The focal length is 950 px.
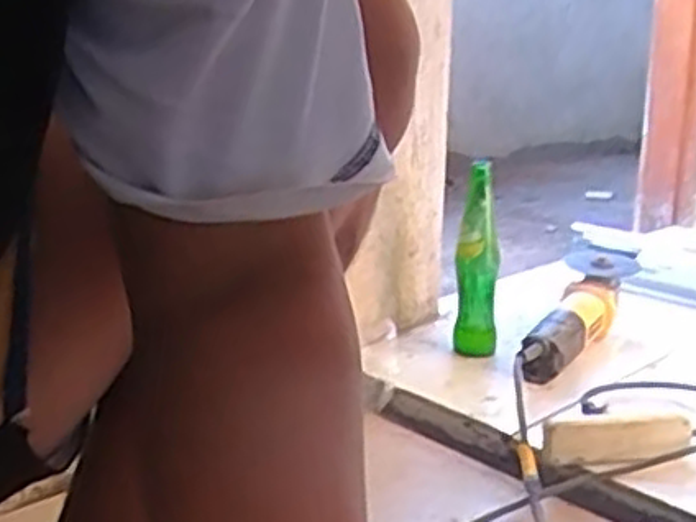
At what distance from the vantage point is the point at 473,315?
3.755 ft

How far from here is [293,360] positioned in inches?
14.39

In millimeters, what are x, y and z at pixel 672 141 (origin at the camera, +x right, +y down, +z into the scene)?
(623, -229, 1802)

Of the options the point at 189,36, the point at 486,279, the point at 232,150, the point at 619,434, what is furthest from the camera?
the point at 486,279

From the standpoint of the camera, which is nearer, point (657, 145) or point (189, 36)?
point (189, 36)

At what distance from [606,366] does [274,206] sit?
93.6cm

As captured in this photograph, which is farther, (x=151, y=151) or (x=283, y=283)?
(x=283, y=283)

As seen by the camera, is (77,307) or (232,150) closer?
(232,150)

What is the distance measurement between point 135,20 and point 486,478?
721 mm

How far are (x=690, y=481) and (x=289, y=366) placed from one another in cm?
62.7

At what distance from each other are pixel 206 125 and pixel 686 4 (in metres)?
1.562

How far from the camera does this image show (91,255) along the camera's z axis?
0.476 m

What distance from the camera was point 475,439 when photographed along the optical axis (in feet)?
3.217

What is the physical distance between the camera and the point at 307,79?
344 millimetres

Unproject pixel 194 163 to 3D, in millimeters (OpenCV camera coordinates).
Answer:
(-53, -34, 328)

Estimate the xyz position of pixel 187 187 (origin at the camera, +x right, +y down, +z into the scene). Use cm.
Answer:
(-5.5, -2.5, 33.1)

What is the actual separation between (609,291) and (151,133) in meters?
0.974

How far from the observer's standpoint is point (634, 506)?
0.846 metres

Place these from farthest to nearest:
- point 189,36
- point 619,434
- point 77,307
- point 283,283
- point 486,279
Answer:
point 486,279 > point 619,434 > point 77,307 > point 283,283 > point 189,36

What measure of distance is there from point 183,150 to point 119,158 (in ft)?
0.075

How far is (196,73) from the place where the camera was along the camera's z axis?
0.308 metres

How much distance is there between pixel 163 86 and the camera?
0.310 metres

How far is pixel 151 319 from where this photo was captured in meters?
0.383
